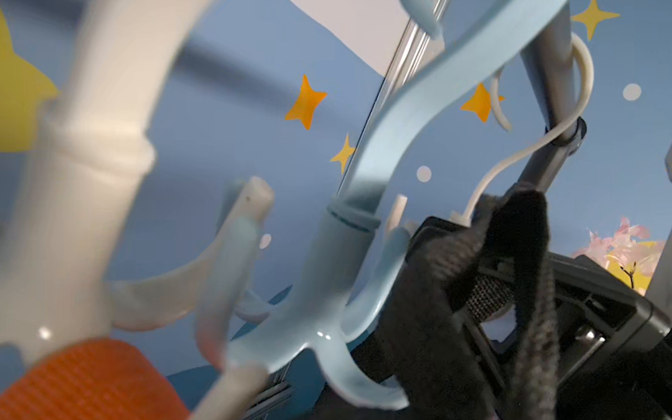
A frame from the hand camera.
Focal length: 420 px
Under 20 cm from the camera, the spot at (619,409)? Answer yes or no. yes
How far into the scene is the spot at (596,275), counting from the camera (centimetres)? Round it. ~14 cm
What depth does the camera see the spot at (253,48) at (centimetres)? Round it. ~48 cm
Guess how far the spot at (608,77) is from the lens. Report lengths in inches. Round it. ~23 in
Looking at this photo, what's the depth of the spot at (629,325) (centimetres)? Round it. ~13 cm
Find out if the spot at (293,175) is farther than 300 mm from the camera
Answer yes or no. yes
